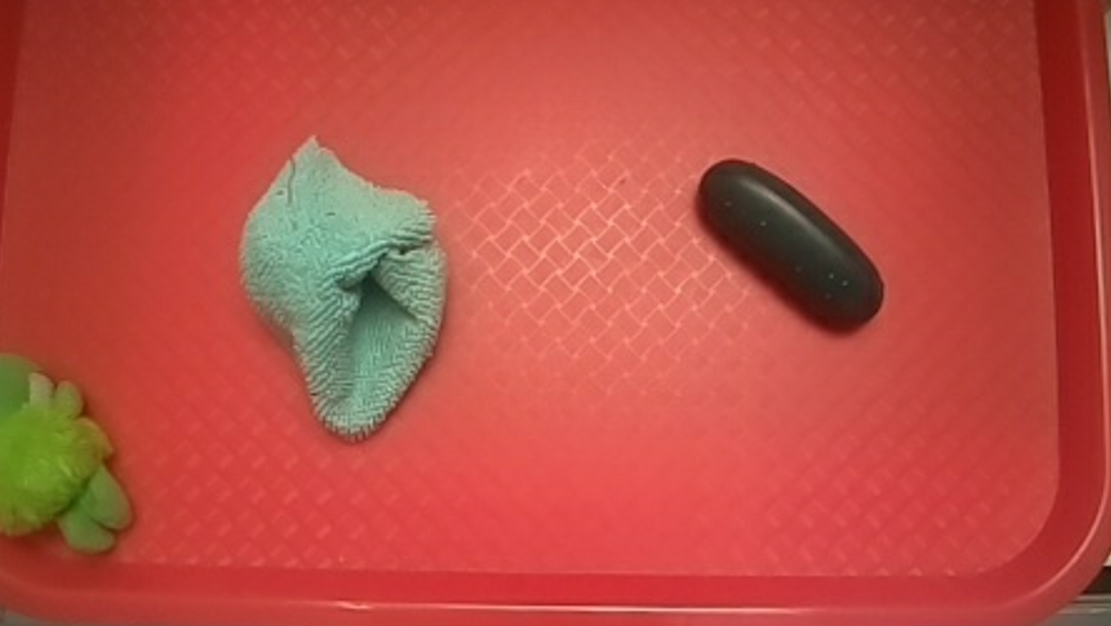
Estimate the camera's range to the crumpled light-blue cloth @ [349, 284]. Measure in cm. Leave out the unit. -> 26.6
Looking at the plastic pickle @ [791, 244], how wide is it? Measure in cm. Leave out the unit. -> 2.9
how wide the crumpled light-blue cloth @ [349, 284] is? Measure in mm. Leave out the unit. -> 73
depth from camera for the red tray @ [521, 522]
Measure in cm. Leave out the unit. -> 29.0
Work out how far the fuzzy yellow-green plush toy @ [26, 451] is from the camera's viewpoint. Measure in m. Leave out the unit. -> 0.271
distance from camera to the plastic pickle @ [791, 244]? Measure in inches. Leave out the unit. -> 10.8
